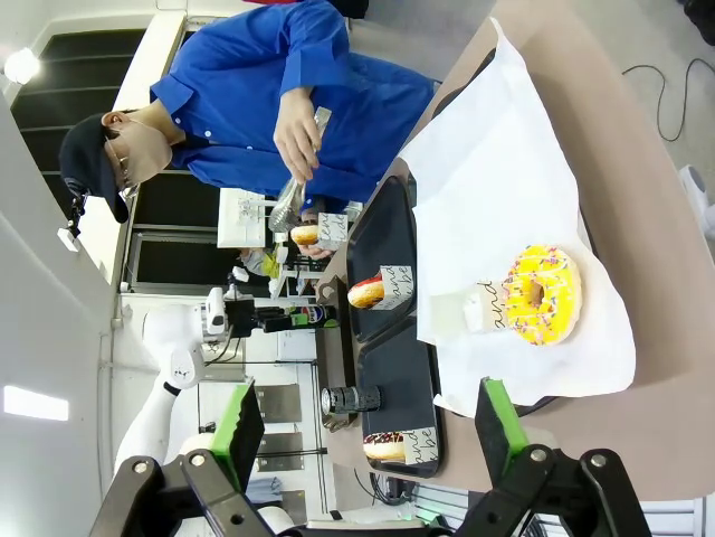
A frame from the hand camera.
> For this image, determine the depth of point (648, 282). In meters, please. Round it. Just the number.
0.27
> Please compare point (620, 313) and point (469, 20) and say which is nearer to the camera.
point (620, 313)
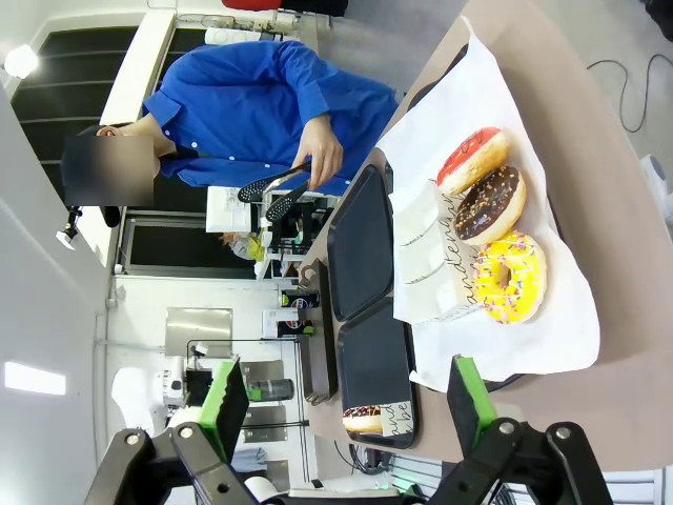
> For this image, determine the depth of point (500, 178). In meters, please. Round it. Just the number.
0.34
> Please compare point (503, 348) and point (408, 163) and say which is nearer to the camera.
point (503, 348)
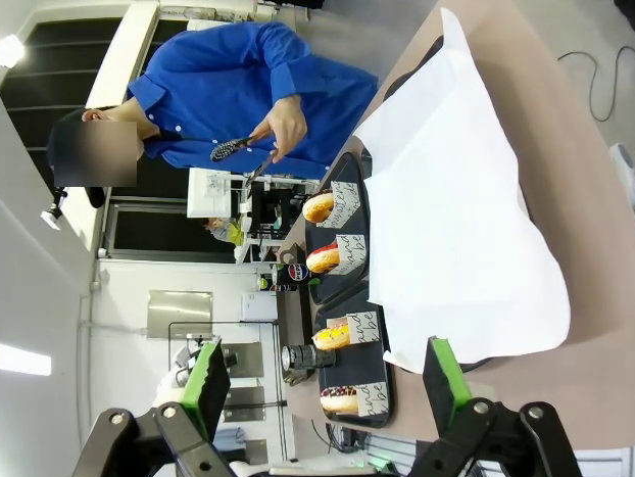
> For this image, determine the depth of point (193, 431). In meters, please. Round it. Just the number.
0.08
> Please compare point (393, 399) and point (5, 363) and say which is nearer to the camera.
point (393, 399)
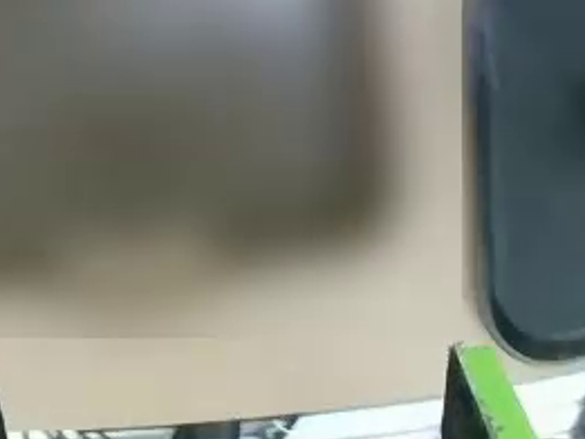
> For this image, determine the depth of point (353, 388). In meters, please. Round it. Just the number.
0.49
